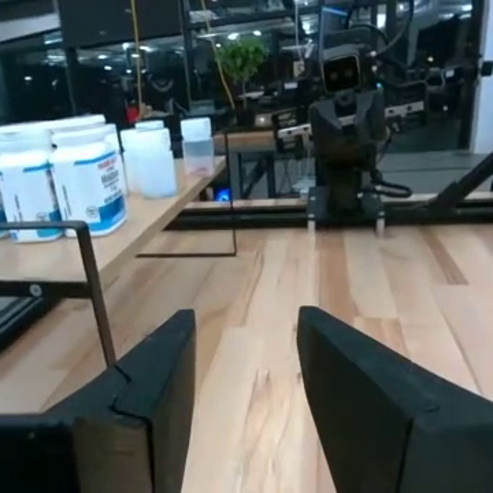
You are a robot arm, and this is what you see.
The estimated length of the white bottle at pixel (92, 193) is three inches.
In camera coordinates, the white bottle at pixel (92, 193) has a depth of twelve inches.
